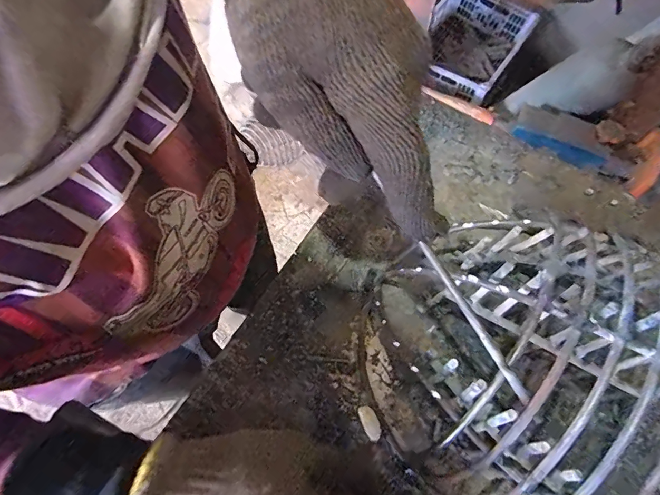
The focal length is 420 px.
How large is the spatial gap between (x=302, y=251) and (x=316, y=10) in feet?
0.73

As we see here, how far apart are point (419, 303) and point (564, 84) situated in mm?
994

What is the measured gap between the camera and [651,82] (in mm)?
964

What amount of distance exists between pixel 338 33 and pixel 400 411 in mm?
264

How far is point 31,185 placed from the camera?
0.515 ft

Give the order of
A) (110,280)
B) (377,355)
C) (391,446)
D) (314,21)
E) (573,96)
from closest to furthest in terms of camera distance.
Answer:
1. (314,21)
2. (110,280)
3. (391,446)
4. (377,355)
5. (573,96)

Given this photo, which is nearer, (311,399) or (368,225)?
(311,399)

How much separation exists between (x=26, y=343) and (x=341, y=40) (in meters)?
0.26

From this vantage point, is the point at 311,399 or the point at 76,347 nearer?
the point at 76,347

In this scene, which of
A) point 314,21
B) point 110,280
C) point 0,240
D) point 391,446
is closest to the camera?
point 314,21

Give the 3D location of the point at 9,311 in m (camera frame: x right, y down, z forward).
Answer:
(-0.183, 0.037, 0.237)

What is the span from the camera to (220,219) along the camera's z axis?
11.41 inches

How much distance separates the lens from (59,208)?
20.8cm

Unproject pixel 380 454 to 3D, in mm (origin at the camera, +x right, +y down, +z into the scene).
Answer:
(36, 148, 297)

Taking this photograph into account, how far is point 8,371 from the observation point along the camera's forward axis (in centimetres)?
26.4

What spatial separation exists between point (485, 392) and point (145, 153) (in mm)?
233

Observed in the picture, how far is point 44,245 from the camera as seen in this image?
0.675 feet

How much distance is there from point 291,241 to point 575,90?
89.3 cm

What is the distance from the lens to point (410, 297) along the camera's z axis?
351mm

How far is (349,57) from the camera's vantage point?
16.3 centimetres

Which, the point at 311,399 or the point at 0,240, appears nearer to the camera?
the point at 0,240

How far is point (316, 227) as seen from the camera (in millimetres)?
367

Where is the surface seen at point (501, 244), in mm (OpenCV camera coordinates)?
(128, -2, 311)
